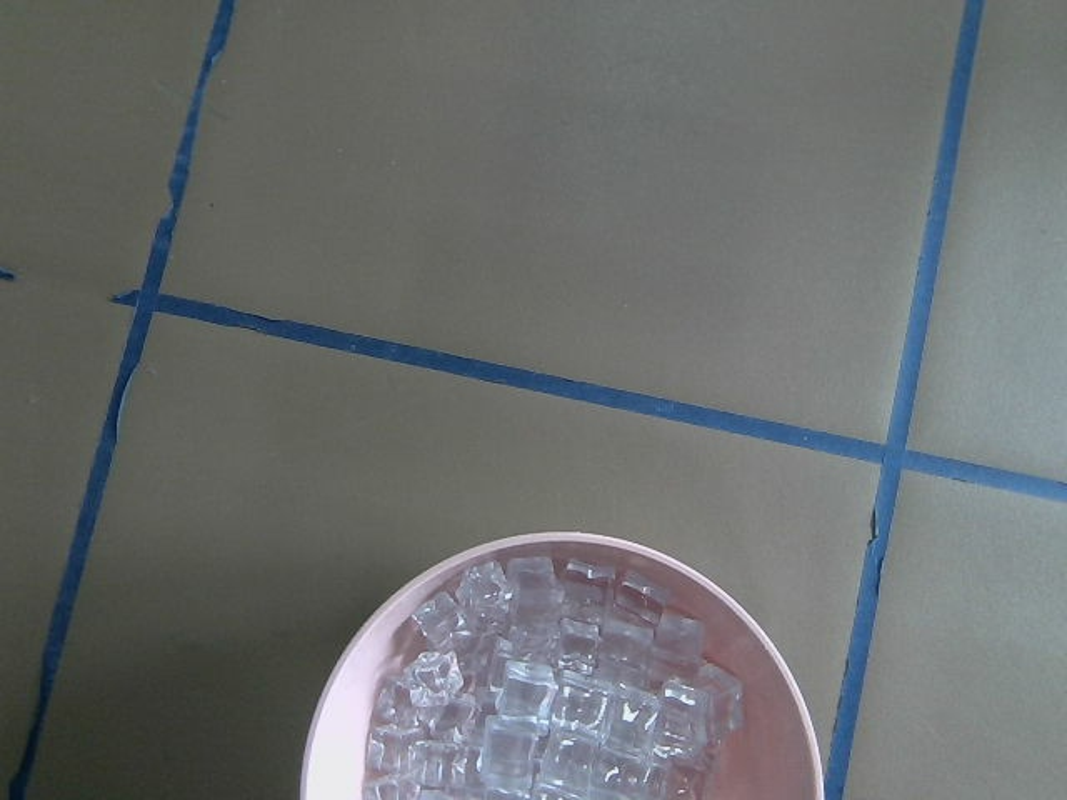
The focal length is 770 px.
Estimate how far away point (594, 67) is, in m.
0.423
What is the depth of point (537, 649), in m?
0.348
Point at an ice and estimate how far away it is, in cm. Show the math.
Position in the image: (430, 675)
Endpoints: (405, 679), (462, 679)
Apparent size = 462 - 405 = 57 px
Physical size ≈ 2.5 cm
Distance = focal length × physical size / apparent size = 770 × 2.5 / 57 = 33.8 cm
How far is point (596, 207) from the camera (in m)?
0.417
